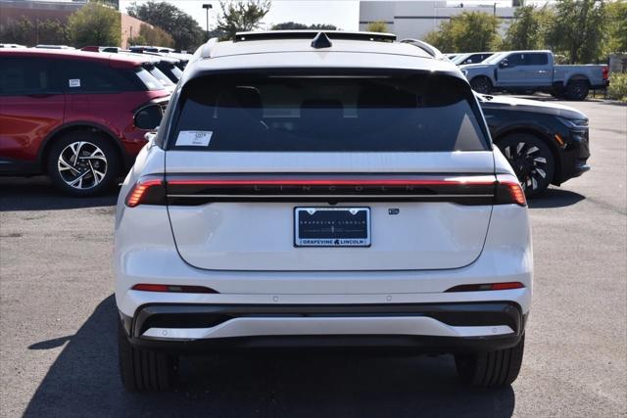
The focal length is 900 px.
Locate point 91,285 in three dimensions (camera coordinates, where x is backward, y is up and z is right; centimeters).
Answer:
(-706, -60, -175)

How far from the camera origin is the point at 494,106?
38.0 feet

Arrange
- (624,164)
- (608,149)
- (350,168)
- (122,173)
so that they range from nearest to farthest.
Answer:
(350,168) → (122,173) → (624,164) → (608,149)

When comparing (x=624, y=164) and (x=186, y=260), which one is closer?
(x=186, y=260)

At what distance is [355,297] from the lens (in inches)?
155

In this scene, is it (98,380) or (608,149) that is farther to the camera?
(608,149)

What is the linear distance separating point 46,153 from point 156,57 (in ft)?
9.71

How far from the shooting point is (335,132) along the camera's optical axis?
409 cm

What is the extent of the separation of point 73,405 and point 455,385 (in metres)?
2.04

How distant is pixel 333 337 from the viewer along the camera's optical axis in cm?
396

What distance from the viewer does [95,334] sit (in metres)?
5.79

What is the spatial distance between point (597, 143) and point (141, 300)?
56.3ft

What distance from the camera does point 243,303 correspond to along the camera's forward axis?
154 inches

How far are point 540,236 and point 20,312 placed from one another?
5.36 metres

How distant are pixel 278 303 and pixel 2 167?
27.0 ft

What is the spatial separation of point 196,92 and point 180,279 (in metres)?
0.92

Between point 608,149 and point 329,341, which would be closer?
point 329,341

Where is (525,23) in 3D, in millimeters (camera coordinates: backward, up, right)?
(-65438, 13602, 15500)

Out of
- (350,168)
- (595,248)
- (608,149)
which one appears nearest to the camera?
(350,168)

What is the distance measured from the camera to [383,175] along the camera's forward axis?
390 centimetres

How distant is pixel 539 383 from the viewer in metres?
4.98

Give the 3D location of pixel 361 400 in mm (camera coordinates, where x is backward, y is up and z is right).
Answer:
(-4680, -1003, 248)

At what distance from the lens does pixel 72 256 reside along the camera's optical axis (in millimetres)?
8070
